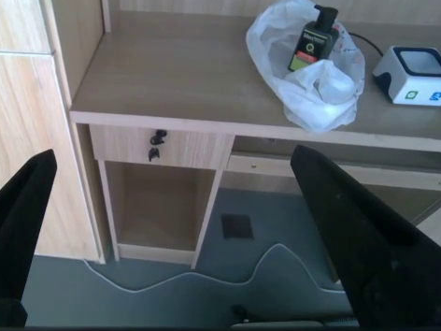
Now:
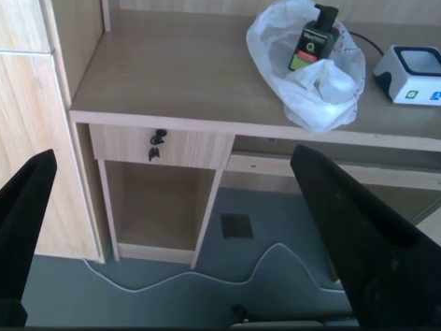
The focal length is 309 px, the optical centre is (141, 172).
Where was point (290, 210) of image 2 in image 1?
[290, 211]
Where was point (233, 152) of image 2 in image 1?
[232, 153]
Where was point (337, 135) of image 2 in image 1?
[337, 135]
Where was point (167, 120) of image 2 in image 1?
[167, 120]
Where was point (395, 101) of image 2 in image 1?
[395, 101]
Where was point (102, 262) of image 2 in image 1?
[102, 262]
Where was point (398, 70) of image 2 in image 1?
[398, 71]
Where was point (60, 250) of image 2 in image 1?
[60, 250]
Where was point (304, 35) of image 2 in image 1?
[303, 35]
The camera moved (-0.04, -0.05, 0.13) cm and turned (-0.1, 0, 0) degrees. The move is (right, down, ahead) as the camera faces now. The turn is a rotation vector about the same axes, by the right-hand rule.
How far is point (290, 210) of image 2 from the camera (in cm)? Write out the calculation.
Same point in image 1: (290, 211)
Lens distortion: small
Corrected for the turn = (290, 211) rotated by (0.1, 0, 0) degrees = (290, 210)
Parallax in x = 290 - 290 = 0 px, too small to triangulate
Depth by eye ~ 111.8 cm
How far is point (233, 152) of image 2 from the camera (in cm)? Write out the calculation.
Same point in image 1: (232, 153)
Lens distortion: small
Corrected for the turn = (232, 153) rotated by (0.1, 0, 0) degrees = (232, 152)
Parallax in x = 232 - 233 = -1 px, too small to triangulate
Depth by eye ~ 60.9 cm
